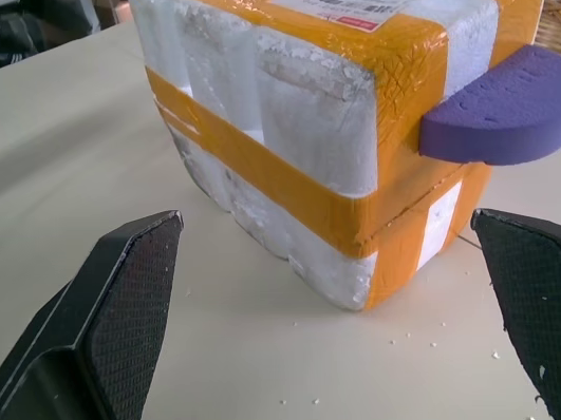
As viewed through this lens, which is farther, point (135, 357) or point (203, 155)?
point (203, 155)

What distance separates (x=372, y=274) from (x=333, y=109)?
128 mm

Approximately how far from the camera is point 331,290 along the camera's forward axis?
0.295 m

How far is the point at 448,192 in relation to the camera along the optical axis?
26.1 centimetres

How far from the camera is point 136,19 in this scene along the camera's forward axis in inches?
11.35

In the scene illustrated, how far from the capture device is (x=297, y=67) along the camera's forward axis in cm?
17.5

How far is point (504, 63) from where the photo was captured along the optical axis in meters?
0.207

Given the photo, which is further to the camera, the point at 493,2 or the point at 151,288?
the point at 493,2

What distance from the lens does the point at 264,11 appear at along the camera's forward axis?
0.645 ft

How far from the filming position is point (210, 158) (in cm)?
32.5

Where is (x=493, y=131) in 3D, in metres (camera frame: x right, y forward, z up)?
(0.089, 0.175, 0.033)

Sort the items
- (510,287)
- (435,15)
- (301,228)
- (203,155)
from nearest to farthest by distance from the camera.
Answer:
(510,287) → (435,15) → (301,228) → (203,155)

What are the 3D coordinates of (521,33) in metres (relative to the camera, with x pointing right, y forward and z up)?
(0.119, 0.207, 0.088)

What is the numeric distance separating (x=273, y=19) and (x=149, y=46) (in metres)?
0.143

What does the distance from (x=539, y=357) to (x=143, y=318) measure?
74mm

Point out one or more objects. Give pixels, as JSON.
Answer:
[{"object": "box", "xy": [412, 105]}]

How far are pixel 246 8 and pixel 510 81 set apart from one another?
0.130m

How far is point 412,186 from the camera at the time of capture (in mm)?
220
